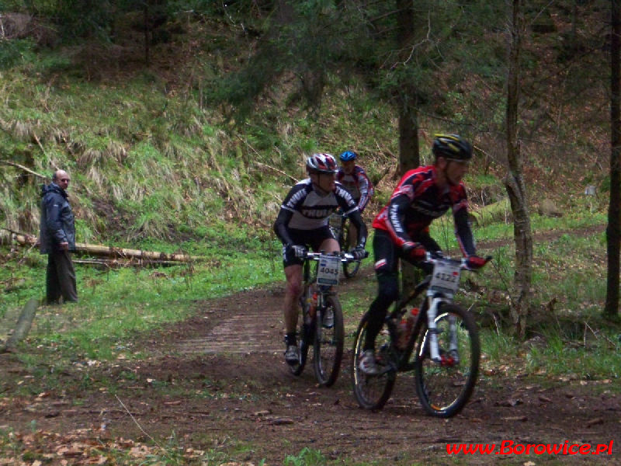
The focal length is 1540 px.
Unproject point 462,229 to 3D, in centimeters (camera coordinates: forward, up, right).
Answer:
(1262, 3, 124)

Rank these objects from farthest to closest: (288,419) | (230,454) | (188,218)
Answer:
(188,218) → (288,419) → (230,454)

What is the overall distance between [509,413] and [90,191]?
2906 centimetres

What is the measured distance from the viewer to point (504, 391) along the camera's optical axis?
14312mm

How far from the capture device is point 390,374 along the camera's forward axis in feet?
42.3

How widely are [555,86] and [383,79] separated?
11.7 ft

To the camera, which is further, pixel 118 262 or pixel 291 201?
pixel 118 262

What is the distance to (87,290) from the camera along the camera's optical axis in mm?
30687

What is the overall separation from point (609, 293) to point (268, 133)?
1202 inches

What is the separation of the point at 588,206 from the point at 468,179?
4.71 m

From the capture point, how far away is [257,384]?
15875 mm

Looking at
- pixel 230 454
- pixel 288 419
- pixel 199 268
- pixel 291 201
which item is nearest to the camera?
pixel 230 454

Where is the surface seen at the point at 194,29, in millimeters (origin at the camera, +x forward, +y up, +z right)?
(55969, 7370, -4214)

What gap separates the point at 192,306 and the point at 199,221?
16.2 meters

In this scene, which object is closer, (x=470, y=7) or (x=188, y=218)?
(x=470, y=7)

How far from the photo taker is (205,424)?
11.7m

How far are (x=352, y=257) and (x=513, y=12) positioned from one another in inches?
171

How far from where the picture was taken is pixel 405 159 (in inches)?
890

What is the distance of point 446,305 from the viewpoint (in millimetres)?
11875

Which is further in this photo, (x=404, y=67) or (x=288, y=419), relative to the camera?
(x=404, y=67)

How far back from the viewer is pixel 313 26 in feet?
69.4

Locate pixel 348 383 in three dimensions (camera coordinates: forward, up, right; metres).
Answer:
(15.95, -1.55, 0.39)

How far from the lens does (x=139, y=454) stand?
975cm
